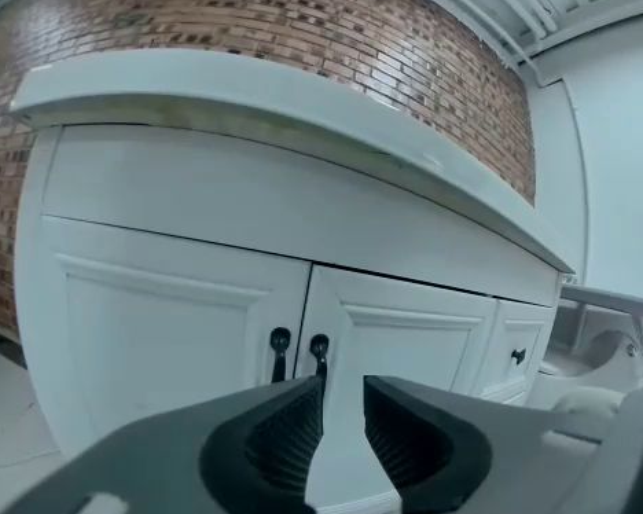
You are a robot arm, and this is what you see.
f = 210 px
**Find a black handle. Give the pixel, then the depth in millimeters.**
(x=319, y=351), 181 mm

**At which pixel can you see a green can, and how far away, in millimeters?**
not in the image

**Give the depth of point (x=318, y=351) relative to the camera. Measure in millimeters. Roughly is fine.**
181 mm

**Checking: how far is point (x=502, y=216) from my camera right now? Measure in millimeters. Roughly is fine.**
195 mm

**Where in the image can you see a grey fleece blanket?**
not in frame

